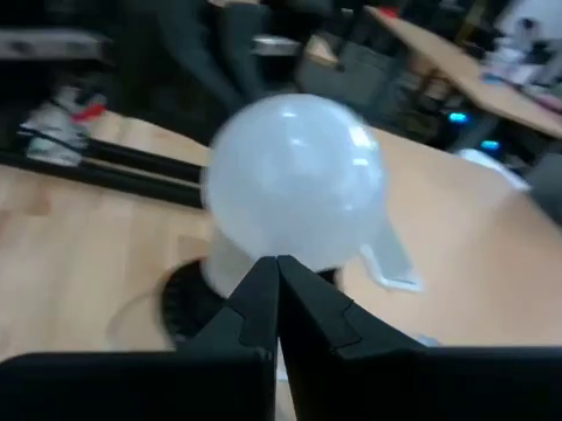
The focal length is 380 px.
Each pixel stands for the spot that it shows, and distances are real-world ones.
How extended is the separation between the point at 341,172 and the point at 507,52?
273.2cm

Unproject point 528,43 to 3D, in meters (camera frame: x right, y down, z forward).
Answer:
(1.837, -1.244, 2.962)

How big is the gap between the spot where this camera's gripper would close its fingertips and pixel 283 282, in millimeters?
22

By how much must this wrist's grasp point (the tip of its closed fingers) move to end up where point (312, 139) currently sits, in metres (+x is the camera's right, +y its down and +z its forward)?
(0.008, -0.040, 0.011)

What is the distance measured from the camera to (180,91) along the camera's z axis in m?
0.166

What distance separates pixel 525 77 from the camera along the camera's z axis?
9.123 feet

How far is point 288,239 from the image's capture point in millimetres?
122

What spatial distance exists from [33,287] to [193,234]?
185 millimetres

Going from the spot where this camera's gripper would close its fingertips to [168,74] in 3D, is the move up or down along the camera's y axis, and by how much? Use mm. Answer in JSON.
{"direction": "up", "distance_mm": 78}

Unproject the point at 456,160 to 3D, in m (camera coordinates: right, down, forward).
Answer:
(0.472, -0.136, 1.072)

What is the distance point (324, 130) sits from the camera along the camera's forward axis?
12.2 centimetres

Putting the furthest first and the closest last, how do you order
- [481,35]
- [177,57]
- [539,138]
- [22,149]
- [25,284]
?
[481,35] → [539,138] → [22,149] → [25,284] → [177,57]

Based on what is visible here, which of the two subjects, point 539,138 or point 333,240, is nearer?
point 333,240

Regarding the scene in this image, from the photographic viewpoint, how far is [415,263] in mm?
615

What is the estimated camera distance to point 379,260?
1.866 ft

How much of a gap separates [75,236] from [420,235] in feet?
1.809

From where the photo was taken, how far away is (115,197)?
1.491 ft

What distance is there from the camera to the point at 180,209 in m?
0.488

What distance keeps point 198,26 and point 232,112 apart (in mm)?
41

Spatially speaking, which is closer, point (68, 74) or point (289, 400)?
point (68, 74)

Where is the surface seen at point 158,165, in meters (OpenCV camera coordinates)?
(-0.167, -0.062, 0.506)

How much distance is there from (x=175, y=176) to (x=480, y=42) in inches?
146.32

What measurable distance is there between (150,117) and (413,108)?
3.864m

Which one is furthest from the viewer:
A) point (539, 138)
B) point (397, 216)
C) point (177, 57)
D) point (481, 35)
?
point (481, 35)

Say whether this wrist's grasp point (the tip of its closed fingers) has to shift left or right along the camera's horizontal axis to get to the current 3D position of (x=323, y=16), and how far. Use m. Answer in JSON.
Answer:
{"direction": "right", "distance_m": 0.024}

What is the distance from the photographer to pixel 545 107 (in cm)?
258.8

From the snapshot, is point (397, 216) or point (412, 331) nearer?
point (412, 331)
